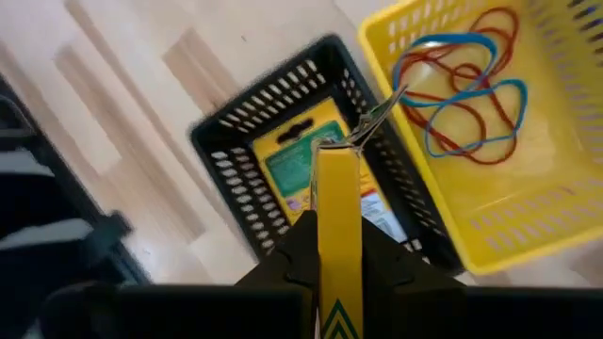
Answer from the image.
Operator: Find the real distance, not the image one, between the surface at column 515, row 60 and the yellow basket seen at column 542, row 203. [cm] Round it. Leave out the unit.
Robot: 9
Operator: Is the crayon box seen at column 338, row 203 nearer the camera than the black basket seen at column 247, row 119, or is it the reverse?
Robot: crayon box
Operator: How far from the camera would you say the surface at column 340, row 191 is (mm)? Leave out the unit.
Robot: 71
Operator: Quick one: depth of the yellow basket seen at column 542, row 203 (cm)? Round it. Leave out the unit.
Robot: 19
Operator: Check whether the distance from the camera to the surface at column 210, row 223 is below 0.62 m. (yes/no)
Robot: Yes
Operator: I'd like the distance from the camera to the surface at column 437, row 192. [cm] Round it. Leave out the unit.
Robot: 16
